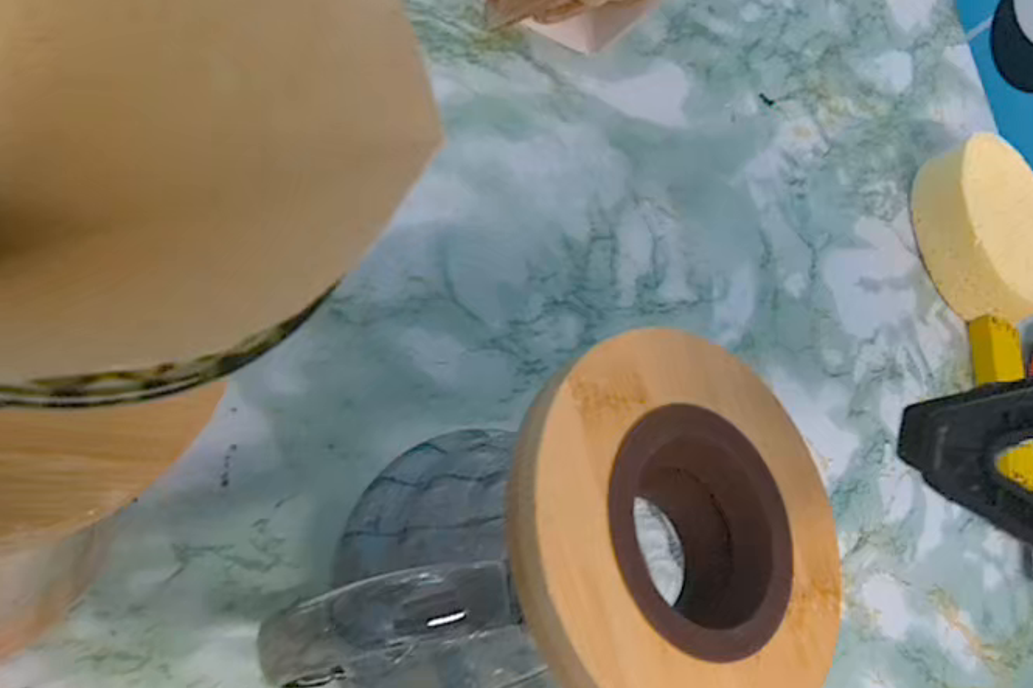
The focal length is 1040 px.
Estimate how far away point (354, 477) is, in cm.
31.4
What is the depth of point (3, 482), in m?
0.163
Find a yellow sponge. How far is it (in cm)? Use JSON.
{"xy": [976, 196], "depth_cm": 55.8}
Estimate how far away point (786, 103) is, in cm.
52.3
